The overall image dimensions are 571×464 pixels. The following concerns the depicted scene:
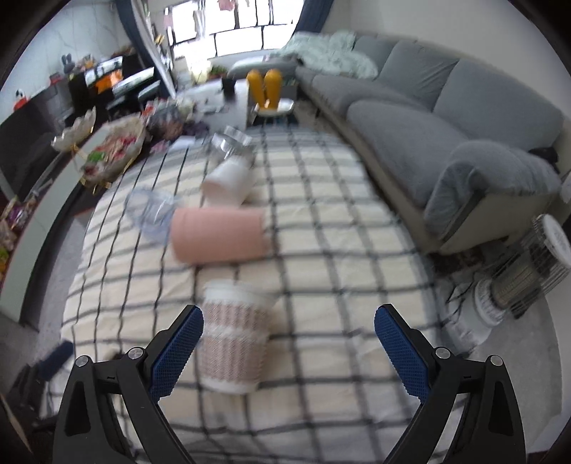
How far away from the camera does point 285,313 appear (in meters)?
0.236

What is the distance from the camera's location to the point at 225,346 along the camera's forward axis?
0.163 m

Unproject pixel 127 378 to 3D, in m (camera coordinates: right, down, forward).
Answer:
(-0.054, 0.044, 0.049)

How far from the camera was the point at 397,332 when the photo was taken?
0.270 ft

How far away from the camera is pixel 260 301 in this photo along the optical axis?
0.184 metres

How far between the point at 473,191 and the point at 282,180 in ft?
1.446

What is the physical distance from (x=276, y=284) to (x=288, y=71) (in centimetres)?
240.6

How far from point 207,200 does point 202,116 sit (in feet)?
2.565

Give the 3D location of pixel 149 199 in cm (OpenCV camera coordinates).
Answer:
(-20.0, -6.7, 26.7)

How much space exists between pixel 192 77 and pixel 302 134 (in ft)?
14.804

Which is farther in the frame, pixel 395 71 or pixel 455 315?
pixel 395 71

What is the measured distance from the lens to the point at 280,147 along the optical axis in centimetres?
43.2

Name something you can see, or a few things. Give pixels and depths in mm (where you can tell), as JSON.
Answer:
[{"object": "grey sofa", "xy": [446, 136], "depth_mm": 675}, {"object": "heater", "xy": [525, 271]}, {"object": "snack bowl", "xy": [114, 150], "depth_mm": 533}]

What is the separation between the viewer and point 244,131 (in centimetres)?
48.9

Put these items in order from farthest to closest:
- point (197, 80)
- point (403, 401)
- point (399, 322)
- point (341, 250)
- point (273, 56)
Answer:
point (197, 80)
point (273, 56)
point (341, 250)
point (403, 401)
point (399, 322)

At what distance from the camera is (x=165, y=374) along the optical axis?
0.211 ft

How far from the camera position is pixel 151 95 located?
191.7 centimetres

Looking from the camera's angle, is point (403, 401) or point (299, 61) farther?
point (299, 61)
